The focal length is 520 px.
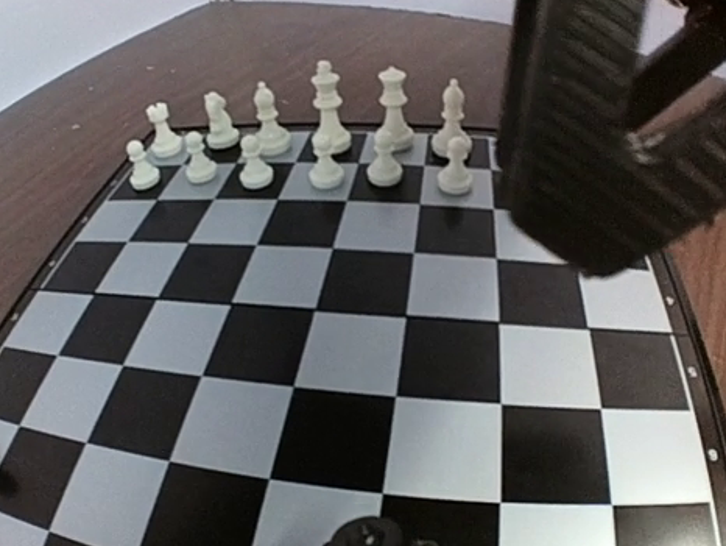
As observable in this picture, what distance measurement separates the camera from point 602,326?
6.57 inches

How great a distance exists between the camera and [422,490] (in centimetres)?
13.0

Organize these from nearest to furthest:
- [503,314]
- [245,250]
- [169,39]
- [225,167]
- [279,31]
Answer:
[503,314] → [245,250] → [225,167] → [279,31] → [169,39]

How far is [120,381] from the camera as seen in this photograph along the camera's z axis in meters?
0.162

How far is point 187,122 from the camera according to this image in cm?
33.9

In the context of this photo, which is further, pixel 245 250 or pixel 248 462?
pixel 245 250

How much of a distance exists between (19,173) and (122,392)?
0.256m

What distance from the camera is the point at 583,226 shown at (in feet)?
0.171

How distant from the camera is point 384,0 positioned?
23.09 inches

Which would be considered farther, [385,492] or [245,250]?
[245,250]

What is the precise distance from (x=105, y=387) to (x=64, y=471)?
3.3cm

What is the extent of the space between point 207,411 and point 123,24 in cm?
58.2

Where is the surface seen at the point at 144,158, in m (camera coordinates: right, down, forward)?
(-0.110, -0.058, 0.245)

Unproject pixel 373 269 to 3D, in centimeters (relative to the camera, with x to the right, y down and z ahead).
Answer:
(0.4, -0.1, 19.4)

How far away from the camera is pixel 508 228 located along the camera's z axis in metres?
0.207

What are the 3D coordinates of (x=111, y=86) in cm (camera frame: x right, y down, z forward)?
(-22.9, -17.0, 42.1)

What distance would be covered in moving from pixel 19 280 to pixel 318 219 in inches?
6.36

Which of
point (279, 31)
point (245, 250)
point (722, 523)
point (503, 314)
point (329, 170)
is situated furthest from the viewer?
point (279, 31)

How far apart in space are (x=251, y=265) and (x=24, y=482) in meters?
0.115

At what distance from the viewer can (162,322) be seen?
0.182 metres

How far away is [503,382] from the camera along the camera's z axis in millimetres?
154

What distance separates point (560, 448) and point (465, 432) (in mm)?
28

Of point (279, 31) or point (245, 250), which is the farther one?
point (279, 31)
